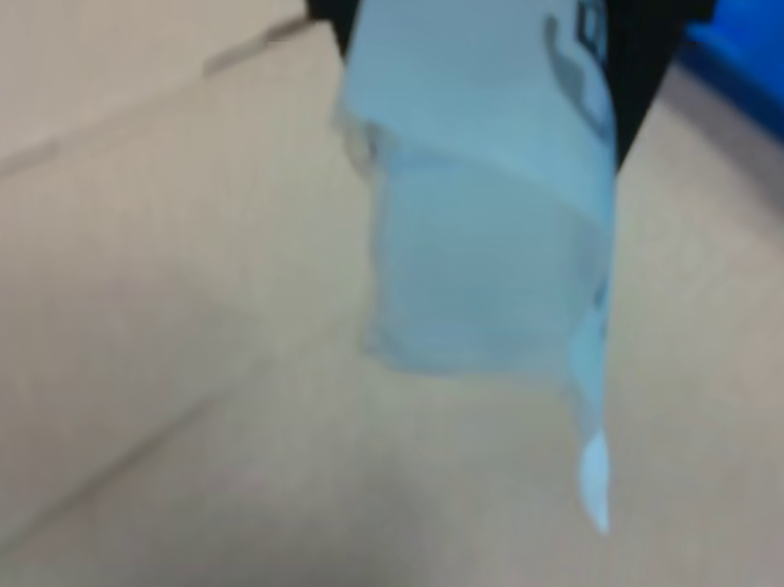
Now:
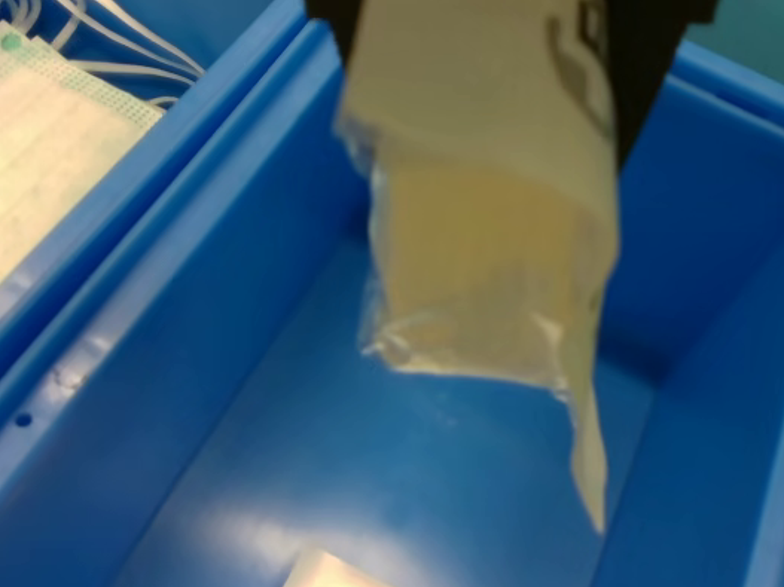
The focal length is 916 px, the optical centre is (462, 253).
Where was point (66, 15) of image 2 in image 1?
out of view
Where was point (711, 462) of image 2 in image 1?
out of view
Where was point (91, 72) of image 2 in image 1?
out of view
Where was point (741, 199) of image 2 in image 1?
out of view
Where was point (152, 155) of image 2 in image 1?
out of view
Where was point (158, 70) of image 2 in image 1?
out of view
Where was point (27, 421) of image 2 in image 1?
out of view
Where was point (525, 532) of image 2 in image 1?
out of view
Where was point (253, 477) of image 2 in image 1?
out of view
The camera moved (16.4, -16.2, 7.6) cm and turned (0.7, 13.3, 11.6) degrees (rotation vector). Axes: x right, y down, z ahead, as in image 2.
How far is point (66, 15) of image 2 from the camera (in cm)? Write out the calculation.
In image 1: out of view, so can't triangulate
Depth ≈ 34.0 cm
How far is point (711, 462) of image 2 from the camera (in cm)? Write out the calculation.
In image 1: out of view, so can't triangulate
Depth ≈ 23.5 cm
